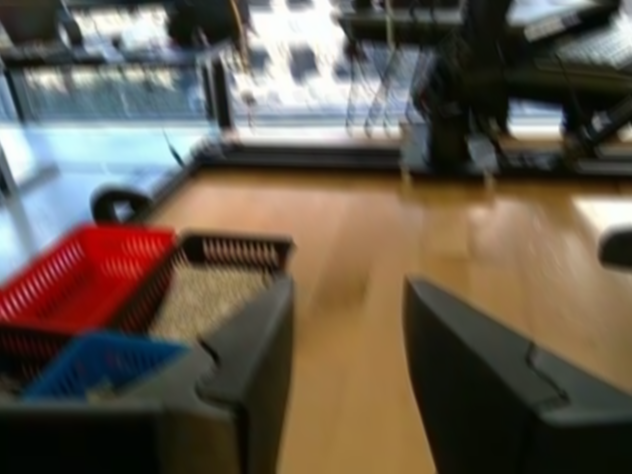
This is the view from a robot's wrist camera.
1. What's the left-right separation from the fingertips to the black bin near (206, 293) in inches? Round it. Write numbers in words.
left: four inches
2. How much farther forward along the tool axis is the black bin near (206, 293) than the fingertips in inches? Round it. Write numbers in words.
twelve inches
